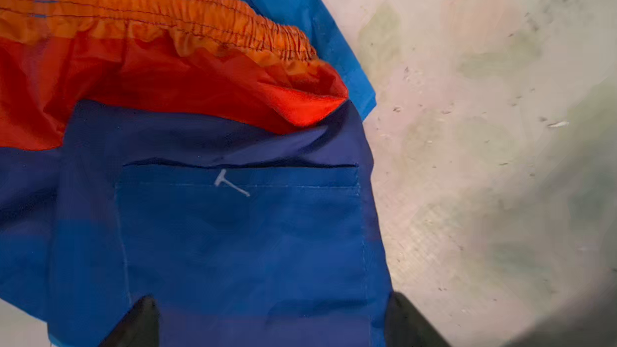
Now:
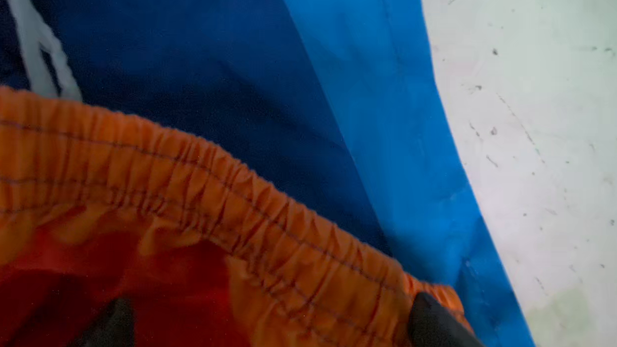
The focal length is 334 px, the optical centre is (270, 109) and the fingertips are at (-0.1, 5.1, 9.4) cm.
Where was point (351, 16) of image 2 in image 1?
out of view
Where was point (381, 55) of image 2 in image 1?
out of view
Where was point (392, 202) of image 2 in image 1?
out of view
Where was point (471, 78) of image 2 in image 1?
out of view
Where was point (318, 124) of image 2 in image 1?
out of view
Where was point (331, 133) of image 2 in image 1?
out of view
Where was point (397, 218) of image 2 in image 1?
[269, 7]
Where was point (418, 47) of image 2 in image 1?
out of view
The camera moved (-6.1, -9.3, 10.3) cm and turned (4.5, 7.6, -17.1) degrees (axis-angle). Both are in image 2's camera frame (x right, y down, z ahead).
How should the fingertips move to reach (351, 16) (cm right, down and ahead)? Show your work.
In image 1: out of view, so can't triangulate
Depth ≈ 11.9 cm
Right of the camera ≈ 2.9 cm
Down from the camera ≈ -3.1 cm
From the fingertips = (right, down, depth) - fingertips = (2.9, -3.1, 11.9) - (-0.1, 5.1, 9.4) = (3.0, -8.2, 2.5) cm
Would closing now pinch that exact spot? no
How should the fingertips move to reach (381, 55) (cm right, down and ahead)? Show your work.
In image 1: out of view, so can't triangulate
Depth ≈ 12.2 cm
Right of the camera = (x - centre x) * depth / focal length = (381 - 270) * 12.2 / 334 = 4.1 cm
Down from the camera = (y - centre y) * depth / focal length = (55 - 109) * 12.2 / 334 = -2.0 cm
From the fingertips = (right, down, depth) - fingertips = (4.1, -2.0, 12.2) - (-0.1, 5.1, 9.4) = (4.2, -7.1, 2.8) cm
Would closing now pinch that exact spot? no
